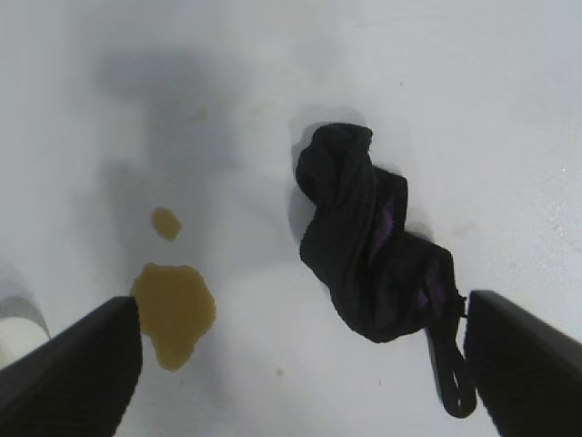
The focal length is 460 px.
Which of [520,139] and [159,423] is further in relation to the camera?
[159,423]

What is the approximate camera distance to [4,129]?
323 millimetres

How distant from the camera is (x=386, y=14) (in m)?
0.253

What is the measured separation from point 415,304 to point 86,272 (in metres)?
0.216

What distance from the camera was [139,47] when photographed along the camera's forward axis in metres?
0.293

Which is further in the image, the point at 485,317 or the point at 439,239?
the point at 439,239

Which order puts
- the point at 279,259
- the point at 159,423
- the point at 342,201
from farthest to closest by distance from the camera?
1. the point at 159,423
2. the point at 279,259
3. the point at 342,201

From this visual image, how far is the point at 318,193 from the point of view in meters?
0.242

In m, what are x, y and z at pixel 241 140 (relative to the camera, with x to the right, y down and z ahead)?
(-0.031, -0.040, 0.278)

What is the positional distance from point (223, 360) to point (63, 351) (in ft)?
0.699

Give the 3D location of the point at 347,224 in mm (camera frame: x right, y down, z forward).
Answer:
(26, 8, 227)

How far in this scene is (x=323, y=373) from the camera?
275 millimetres

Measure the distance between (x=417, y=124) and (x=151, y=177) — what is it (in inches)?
6.50

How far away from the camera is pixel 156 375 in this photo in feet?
1.002

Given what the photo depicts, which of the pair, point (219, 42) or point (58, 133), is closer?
point (219, 42)

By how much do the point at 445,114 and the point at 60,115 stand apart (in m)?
0.242

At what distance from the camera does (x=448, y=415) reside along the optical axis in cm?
25.6

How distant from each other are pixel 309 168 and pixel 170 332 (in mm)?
146

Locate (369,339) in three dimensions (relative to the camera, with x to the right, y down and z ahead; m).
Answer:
(0.040, 0.069, 0.246)

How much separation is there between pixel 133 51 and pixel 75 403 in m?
0.252

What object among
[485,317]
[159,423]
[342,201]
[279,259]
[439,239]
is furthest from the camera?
[159,423]

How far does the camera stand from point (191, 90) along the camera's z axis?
11.22 inches

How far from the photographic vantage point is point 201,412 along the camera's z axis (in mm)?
299
